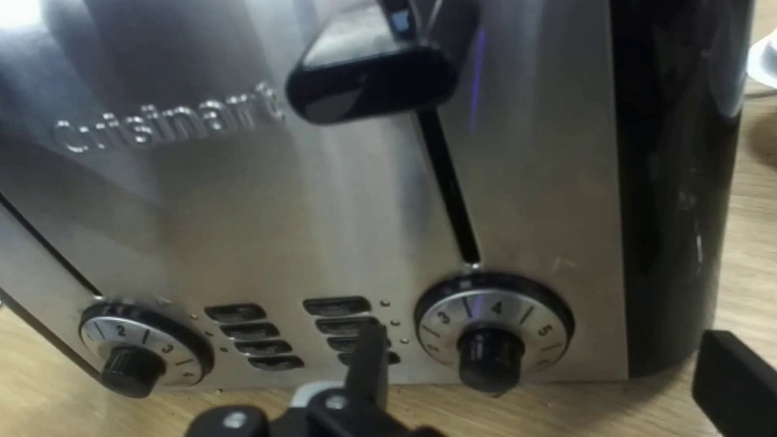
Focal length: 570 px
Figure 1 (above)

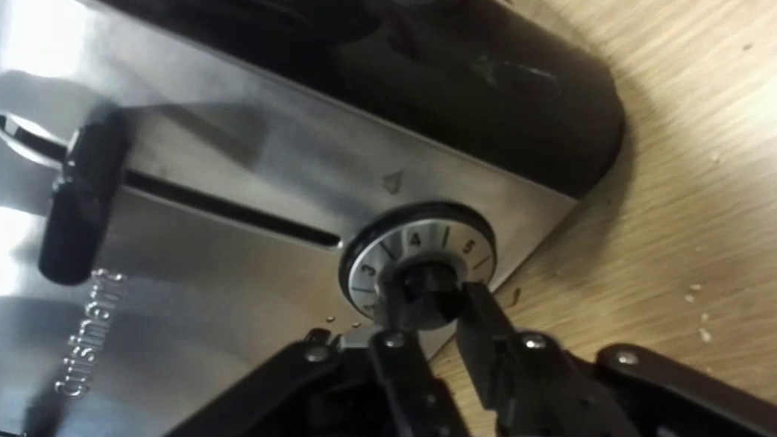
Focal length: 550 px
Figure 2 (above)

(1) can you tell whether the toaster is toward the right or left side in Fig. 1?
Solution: Left.
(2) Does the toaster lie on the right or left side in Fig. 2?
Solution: Left.
